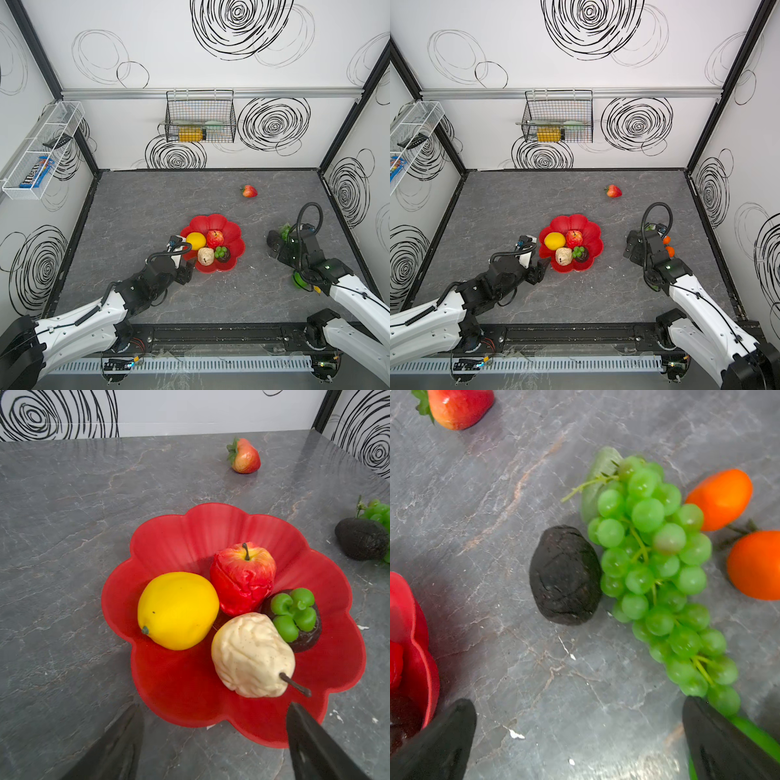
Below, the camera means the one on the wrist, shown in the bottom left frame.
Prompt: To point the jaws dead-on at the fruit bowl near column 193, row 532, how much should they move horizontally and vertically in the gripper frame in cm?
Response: 2.6 left / 2.2 up

